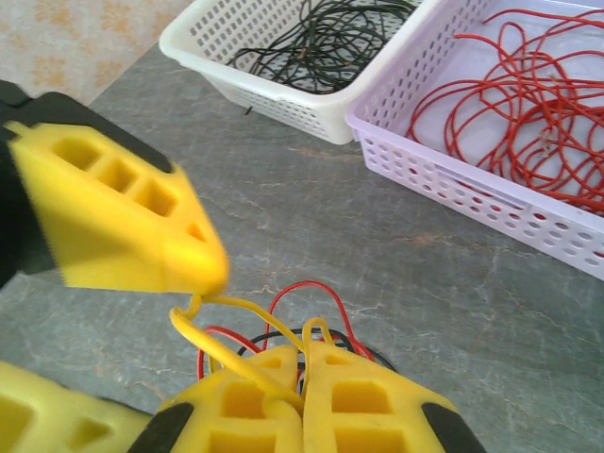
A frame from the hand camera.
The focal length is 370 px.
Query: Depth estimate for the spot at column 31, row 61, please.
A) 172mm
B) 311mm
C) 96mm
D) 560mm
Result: D
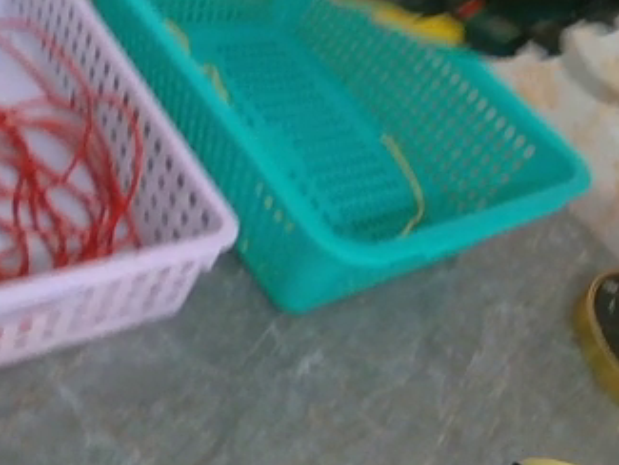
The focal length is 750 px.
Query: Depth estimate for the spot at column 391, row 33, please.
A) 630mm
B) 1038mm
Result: A
